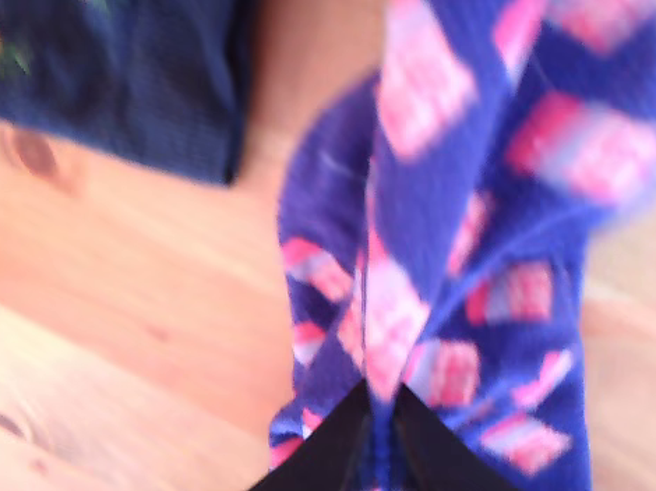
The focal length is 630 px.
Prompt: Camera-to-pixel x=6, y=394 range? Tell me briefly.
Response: The depth is 230 mm.

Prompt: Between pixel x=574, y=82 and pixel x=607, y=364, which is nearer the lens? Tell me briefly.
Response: That would be pixel x=574, y=82.

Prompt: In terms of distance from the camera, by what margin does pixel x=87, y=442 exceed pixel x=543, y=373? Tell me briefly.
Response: 62 mm behind.

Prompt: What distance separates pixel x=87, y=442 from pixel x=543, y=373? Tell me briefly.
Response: The distance is about 157 mm.

